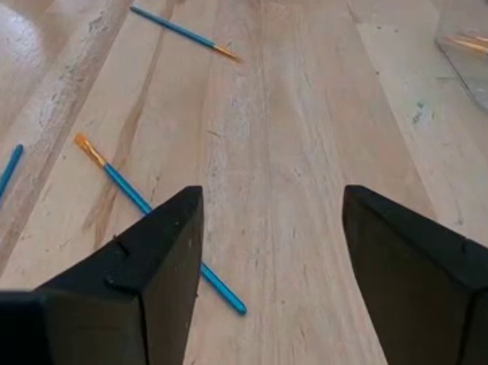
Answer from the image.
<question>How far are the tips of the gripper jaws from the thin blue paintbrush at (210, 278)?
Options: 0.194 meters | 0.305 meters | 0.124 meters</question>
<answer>0.124 meters</answer>
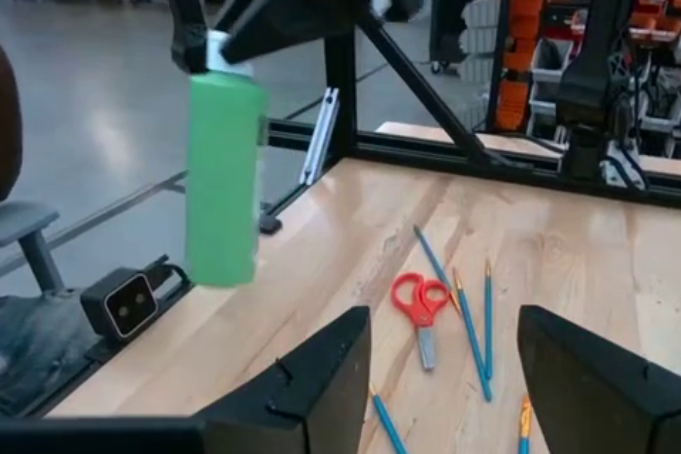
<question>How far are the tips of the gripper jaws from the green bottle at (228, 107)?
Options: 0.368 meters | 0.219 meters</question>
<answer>0.219 meters</answer>
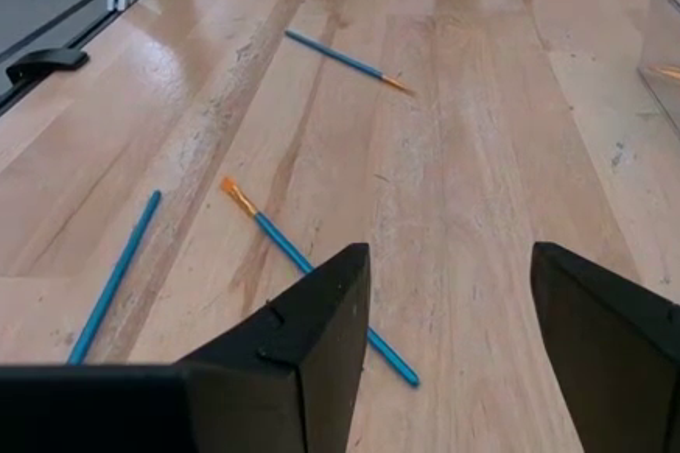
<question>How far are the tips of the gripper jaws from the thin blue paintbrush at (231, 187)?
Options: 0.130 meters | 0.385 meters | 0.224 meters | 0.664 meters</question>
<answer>0.224 meters</answer>
